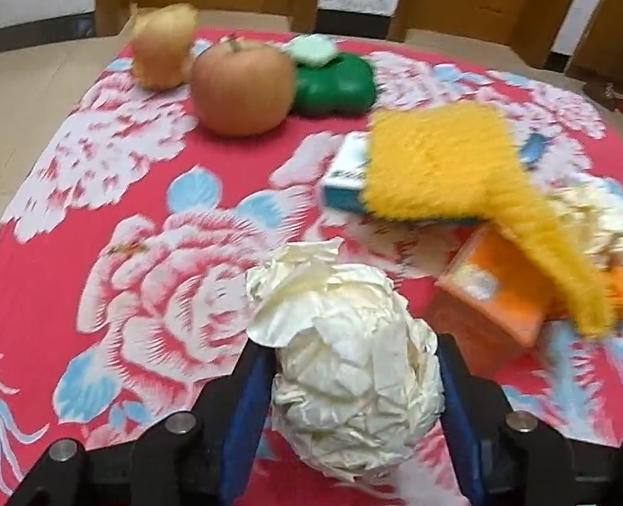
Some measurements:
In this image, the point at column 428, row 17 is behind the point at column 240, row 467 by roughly 182 cm.
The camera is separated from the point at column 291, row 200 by 24 cm.
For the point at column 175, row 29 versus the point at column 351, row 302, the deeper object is the point at column 175, row 29.
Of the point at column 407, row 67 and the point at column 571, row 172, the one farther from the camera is the point at column 407, row 67.
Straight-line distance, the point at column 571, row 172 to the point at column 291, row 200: 25 cm.
